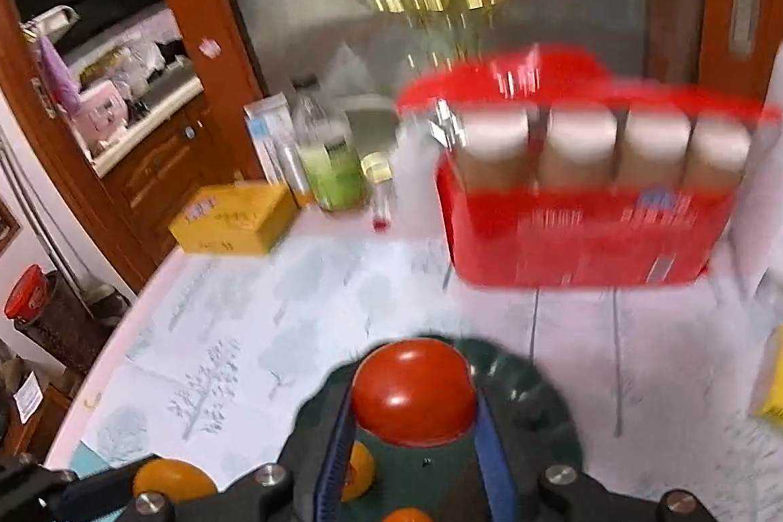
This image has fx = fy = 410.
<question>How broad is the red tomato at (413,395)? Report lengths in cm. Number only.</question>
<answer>3.5</answer>
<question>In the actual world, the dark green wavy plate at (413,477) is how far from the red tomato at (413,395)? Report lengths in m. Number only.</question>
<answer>0.235</answer>
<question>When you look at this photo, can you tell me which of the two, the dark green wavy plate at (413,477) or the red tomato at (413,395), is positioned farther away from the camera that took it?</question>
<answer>dark green wavy plate</answer>
